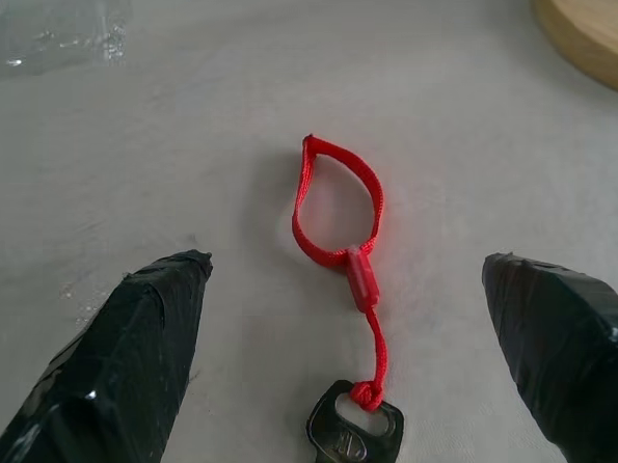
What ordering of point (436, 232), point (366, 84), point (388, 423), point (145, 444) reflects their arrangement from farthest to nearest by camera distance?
point (366, 84), point (436, 232), point (388, 423), point (145, 444)

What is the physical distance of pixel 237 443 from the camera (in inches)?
4.33

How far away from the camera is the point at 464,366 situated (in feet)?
0.381

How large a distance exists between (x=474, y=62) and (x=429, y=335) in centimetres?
12.4

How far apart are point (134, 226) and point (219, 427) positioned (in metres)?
0.075

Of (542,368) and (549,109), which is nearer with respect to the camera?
(542,368)

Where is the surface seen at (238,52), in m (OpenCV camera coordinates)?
(-0.033, -0.083, 0.188)

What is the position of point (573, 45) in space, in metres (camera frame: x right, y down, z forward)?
(0.113, -0.080, 0.175)

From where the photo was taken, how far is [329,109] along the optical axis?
167 mm

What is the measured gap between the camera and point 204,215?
0.480 ft

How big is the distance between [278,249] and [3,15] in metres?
0.202

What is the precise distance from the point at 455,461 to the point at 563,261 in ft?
0.236

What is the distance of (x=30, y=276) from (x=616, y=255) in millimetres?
195

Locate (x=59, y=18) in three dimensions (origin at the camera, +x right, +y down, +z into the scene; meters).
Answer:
(-0.127, -0.109, 0.206)

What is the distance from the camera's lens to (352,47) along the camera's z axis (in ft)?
0.613

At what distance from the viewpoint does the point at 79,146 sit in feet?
0.539

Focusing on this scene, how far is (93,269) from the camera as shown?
0.453ft

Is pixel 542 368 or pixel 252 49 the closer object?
pixel 542 368

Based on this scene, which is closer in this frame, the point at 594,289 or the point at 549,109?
the point at 594,289

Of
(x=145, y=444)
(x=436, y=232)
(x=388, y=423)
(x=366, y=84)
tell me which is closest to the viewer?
(x=145, y=444)

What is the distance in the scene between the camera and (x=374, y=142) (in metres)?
0.158

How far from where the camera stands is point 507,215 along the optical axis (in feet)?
0.462

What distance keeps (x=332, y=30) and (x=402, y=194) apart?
0.319 feet
